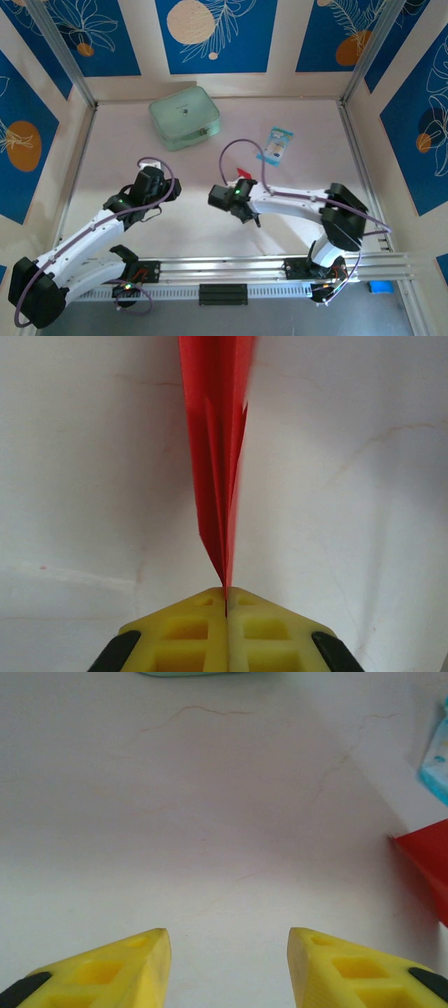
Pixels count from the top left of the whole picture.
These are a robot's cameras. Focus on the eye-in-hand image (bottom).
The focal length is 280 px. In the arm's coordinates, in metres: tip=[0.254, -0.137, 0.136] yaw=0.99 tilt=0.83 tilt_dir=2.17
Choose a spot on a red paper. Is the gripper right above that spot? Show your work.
Red paper: pixel (427, 861)
Where the gripper would land: (165, 933)
Offset right in the image ≈ 0.253 m
Offset up in the image ≈ 0.065 m
Image right, in the arm's axes = (cos(yaw), sin(yaw)) = (cos(0.99), sin(0.99)) = (0.549, 0.836)
Image up, in the arm's axes = (-sin(yaw), cos(yaw)) = (-0.836, 0.549)
Move = offset right × image right + offset up × image up = 0.253 × (0.549, 0.836) + 0.065 × (-0.836, 0.549) = (0.085, 0.247) m
Target = tip + move = (0.254, -0.137) + (0.085, 0.247) = (0.339, 0.110) m
Length of the move = √(0.085² + 0.247²) = 0.261 m
Lined up (within 0.02 m)? 0.261 ≥ 0.02, so no
